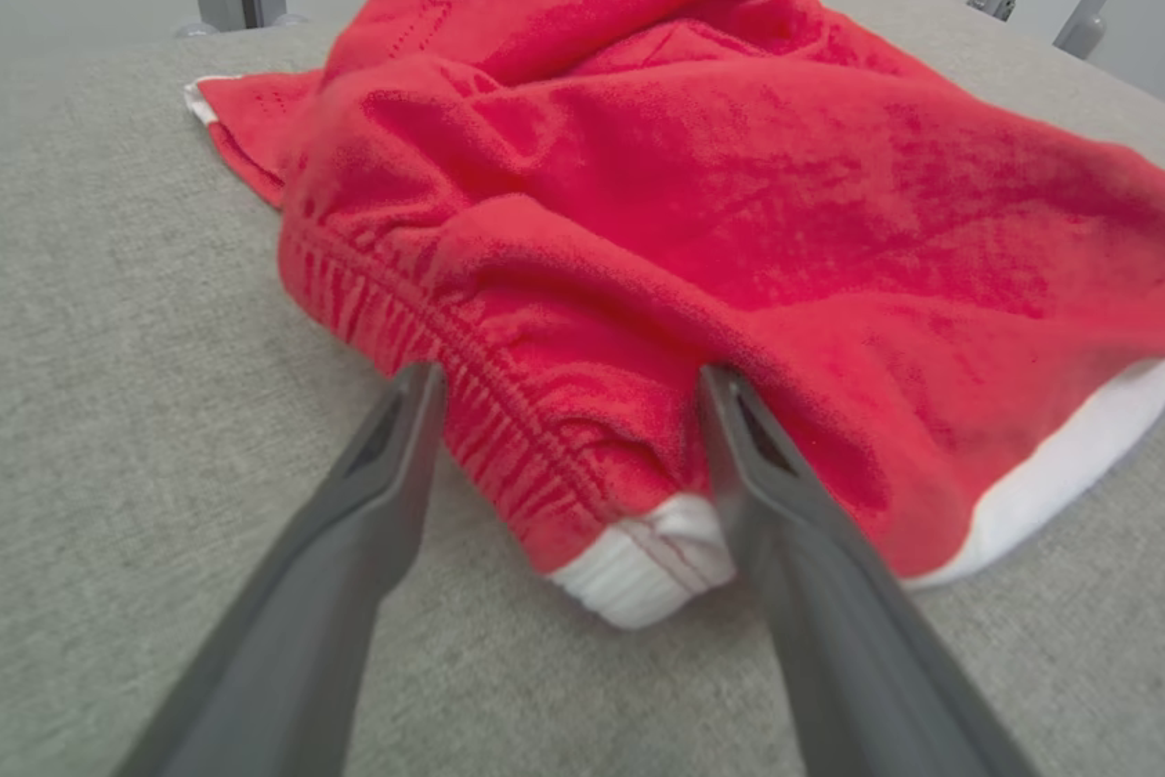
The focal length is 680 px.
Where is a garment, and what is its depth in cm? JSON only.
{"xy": [623, 179], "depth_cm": 13.0}
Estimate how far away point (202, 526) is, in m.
0.116
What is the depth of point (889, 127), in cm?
14.1
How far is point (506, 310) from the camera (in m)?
0.110
